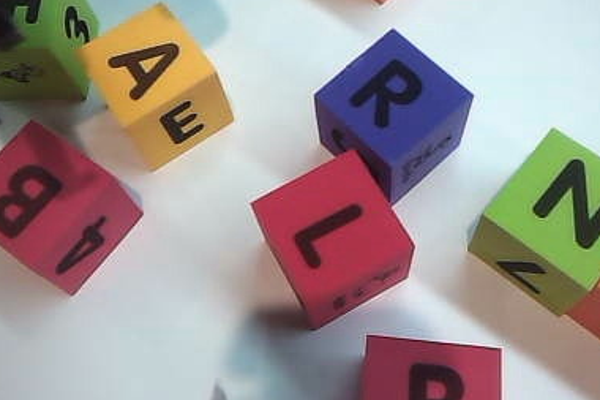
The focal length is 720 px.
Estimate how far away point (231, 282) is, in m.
0.340
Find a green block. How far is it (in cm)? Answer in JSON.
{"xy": [553, 230], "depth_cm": 28.6}
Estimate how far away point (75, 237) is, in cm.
31.4
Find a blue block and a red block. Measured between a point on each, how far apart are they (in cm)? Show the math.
Blue block: at (395, 108), depth ≈ 31.4 cm
Red block: at (48, 203), depth ≈ 30.9 cm
Difference in the image plane ≈ 15.5 cm
Depth difference = 31.4 - 30.9 = 0.5 cm
Distance = √(difference in the image plane² + depth difference²) = √(15.5² + 0.5²) = 15.5 cm
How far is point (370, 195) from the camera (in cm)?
29.9
